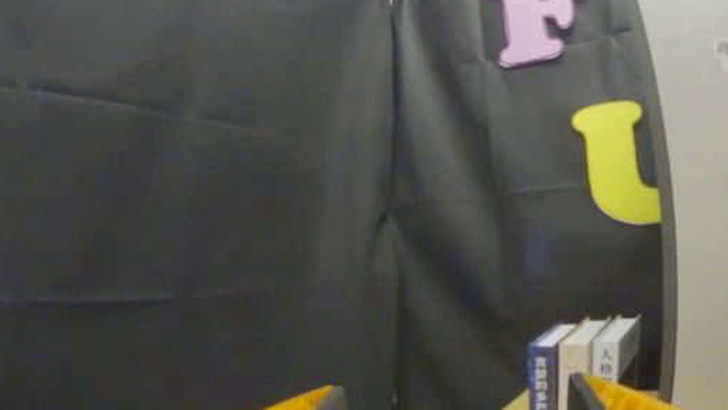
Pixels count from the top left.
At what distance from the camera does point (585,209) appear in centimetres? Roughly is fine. 105
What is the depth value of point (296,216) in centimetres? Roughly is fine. 108
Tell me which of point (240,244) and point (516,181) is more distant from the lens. point (516,181)
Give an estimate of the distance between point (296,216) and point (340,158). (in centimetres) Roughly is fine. 24
